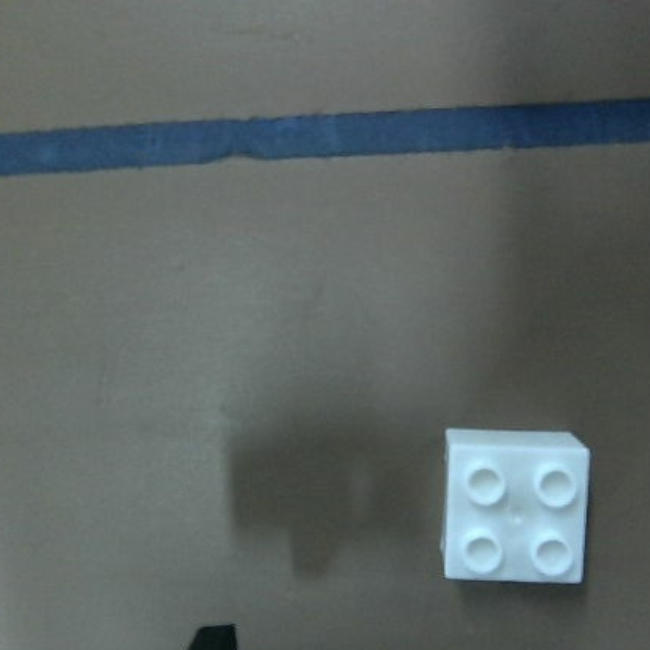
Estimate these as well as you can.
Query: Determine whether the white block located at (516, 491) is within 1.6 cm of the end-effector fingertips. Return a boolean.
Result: false
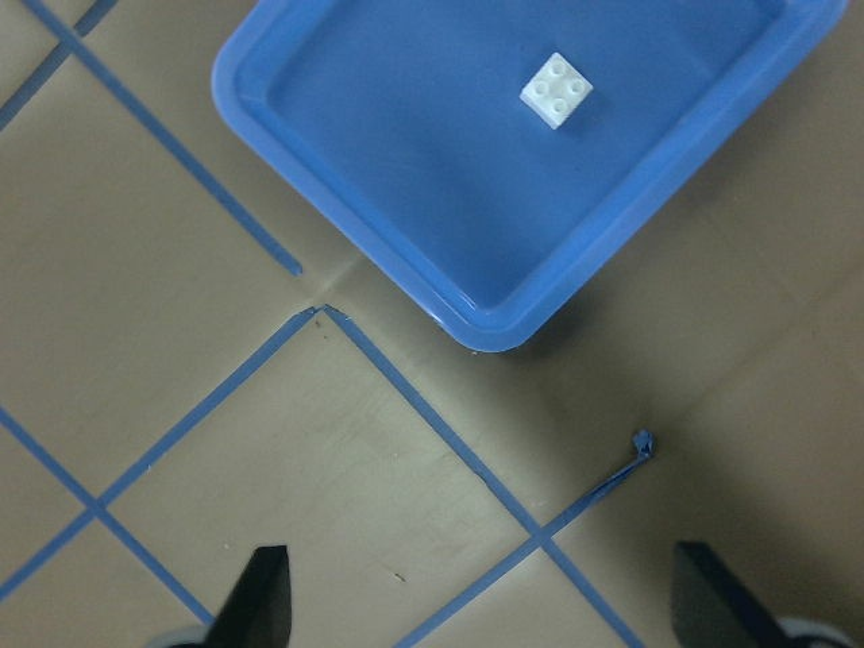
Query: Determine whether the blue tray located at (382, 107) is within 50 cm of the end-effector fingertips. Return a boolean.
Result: true
